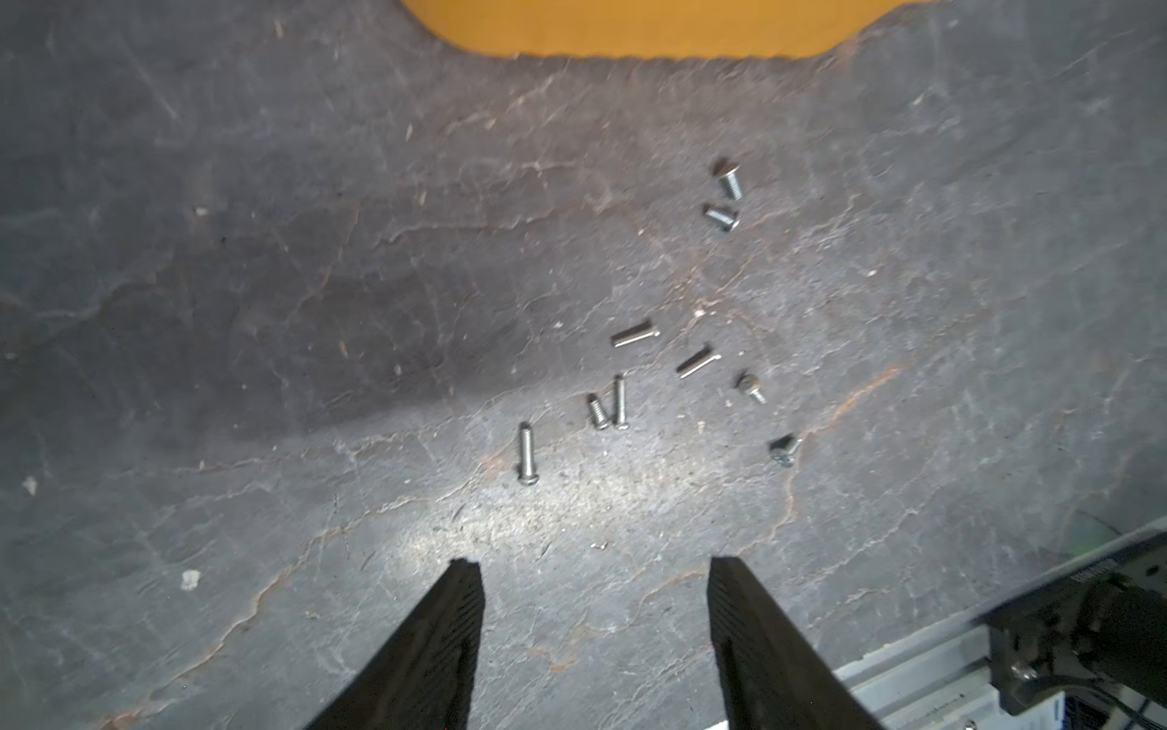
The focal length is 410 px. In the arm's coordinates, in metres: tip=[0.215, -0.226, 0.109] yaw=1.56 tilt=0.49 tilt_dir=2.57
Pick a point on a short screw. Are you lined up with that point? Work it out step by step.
Short screw: pixel (529, 477)
Going straight down, the gripper lands at: (533, 462)
Gap right in the image: about -0.002 m
Gap up in the image: about -0.006 m
Image right, in the arm's axes = (cos(yaw), sin(yaw)) = (cos(1.56), sin(1.56)) = (0.011, 1.000)
Image up, in the arm's axes = (-sin(yaw), cos(yaw)) = (-1.000, 0.011)
Move = gap right * image right + gap up * image up = -0.002 * (0.011, 1.000) + (-0.006) * (-1.000, 0.011) = (0.006, -0.002) m
Goal = tip + move = (0.215, -0.226) + (0.006, -0.002) = (0.221, -0.228) m
Distance to move = sqrt(0.006^2 + (-0.002)^2) = 0.006 m
Lined up (within 0.02 m)? 0.006 < 0.02, so yes
